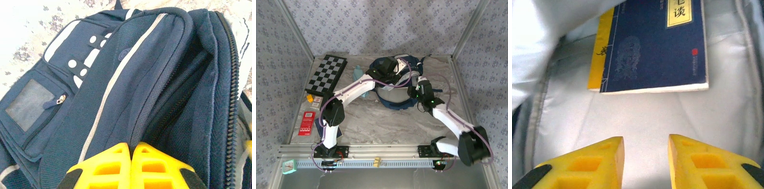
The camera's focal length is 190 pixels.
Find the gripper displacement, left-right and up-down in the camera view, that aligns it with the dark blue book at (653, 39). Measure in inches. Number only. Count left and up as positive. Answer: -0.4, 0.5
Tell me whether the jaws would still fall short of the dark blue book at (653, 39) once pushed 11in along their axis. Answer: No
